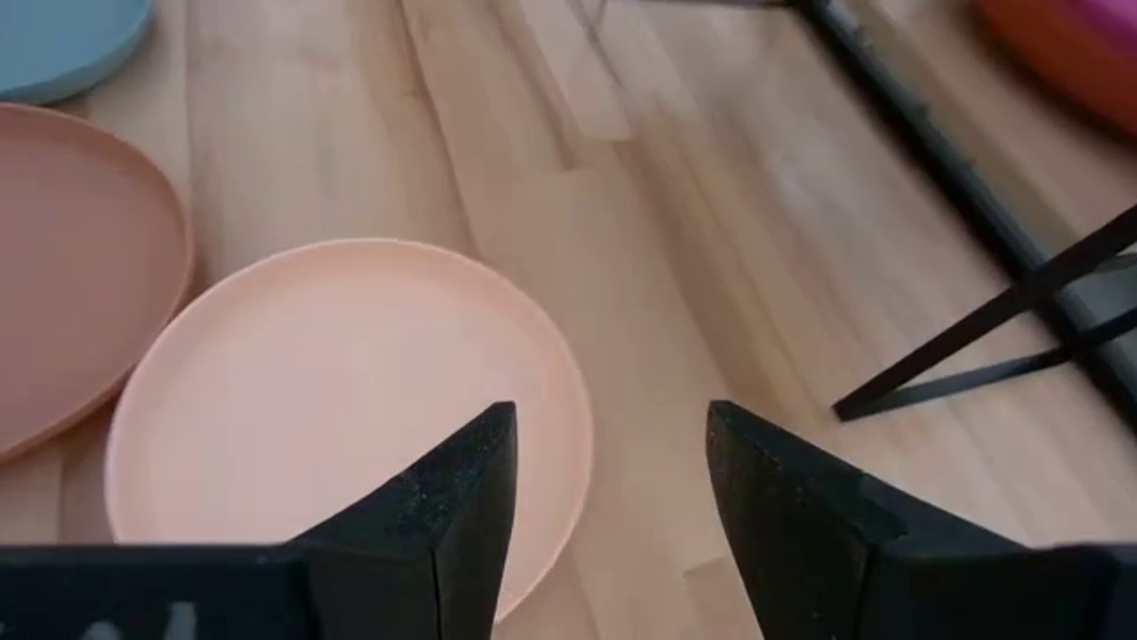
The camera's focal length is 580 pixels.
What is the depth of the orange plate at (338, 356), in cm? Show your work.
Actual size ≈ 19.2 cm
Edges: (138, 366), (589, 457)
Size in the image = √((589 - 138)² + (457 - 366)²) = 460 px
Distance = focal length · actual size / size in the image = 580 · 19.2 / 460 = 24.2 cm
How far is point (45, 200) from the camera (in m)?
0.27
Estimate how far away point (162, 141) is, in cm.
30.7
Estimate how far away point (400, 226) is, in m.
0.32
